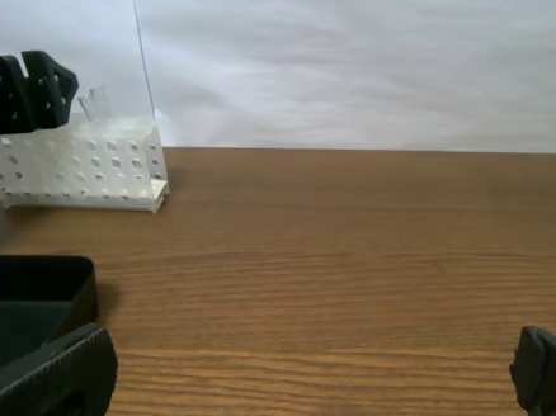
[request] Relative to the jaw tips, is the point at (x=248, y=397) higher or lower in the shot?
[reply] Lower.
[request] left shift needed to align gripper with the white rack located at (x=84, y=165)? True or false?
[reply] True.
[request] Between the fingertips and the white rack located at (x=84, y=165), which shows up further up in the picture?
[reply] The white rack located at (x=84, y=165).
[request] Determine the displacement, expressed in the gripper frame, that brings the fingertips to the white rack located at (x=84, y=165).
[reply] 25.1 cm to the left, 8.3 cm down, 34.1 cm forward.
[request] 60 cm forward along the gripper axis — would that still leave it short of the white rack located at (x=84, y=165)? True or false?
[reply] False.
